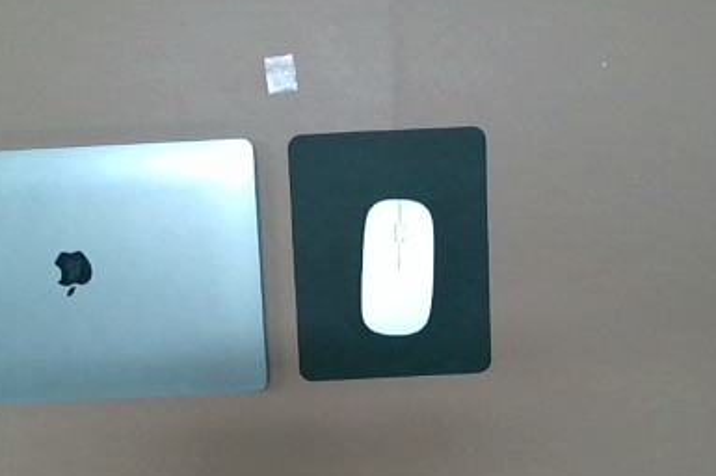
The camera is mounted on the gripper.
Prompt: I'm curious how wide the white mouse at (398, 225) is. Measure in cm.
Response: 5.9 centimetres.

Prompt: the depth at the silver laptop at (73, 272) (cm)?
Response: 59.7 centimetres.

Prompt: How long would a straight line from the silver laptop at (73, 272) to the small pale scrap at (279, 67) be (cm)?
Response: 24.0 centimetres.

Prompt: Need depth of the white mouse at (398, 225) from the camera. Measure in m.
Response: 0.601 metres.

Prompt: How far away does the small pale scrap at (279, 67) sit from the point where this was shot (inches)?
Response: 23.1 inches.

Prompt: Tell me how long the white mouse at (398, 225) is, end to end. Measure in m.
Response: 0.114 metres.

